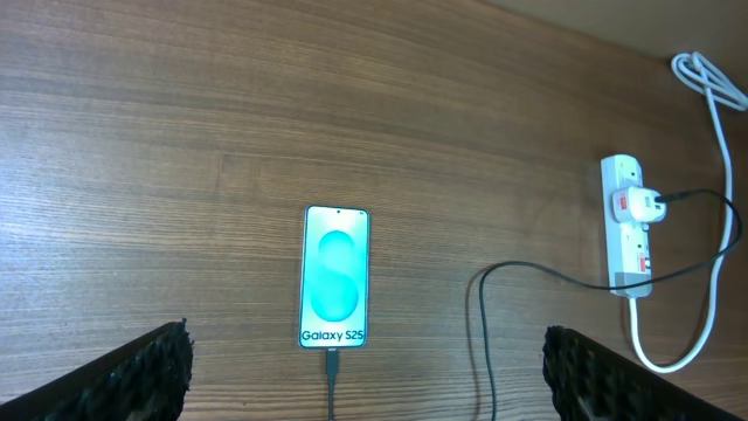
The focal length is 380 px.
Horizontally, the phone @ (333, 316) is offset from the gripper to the left.
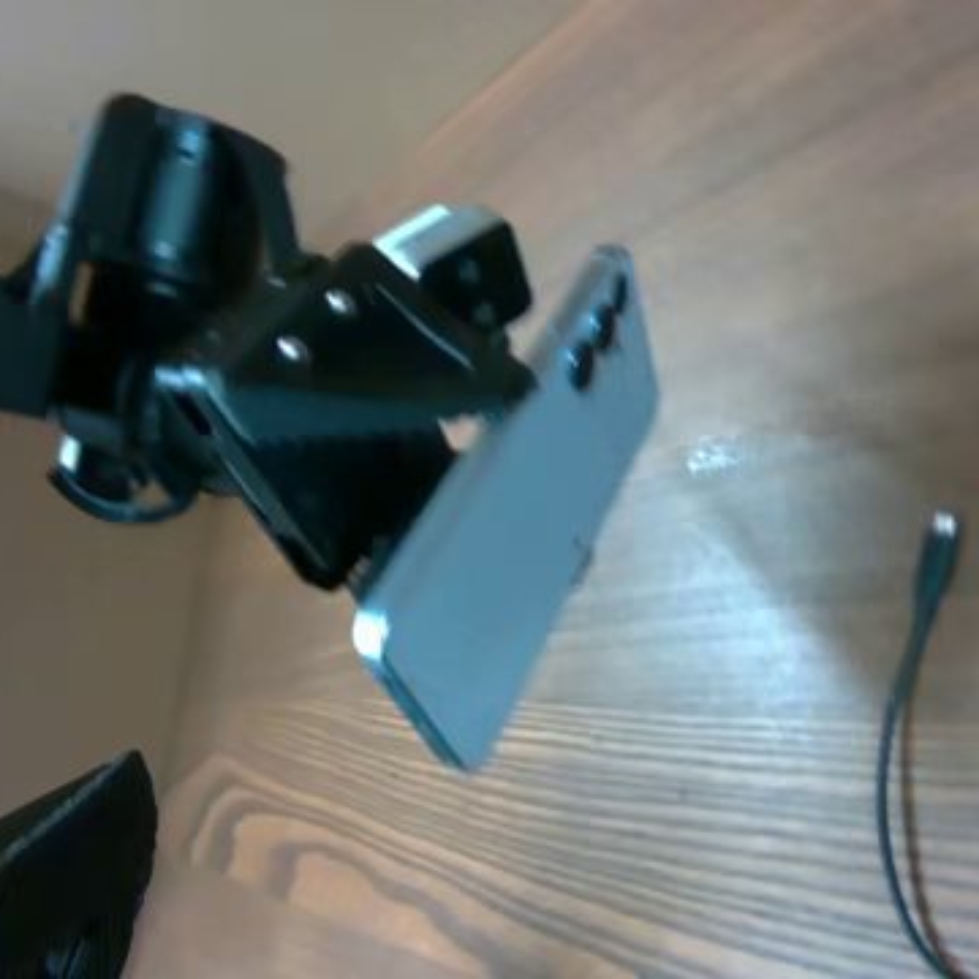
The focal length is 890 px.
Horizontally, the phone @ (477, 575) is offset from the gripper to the left.
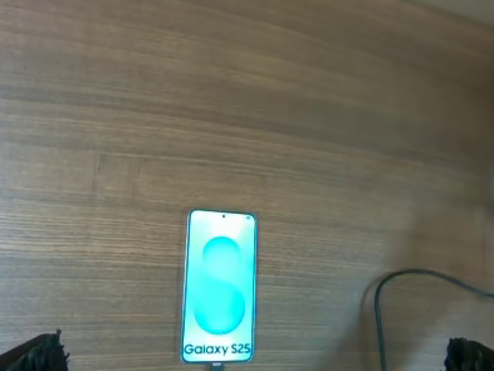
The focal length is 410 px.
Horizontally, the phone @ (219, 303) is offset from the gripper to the left.
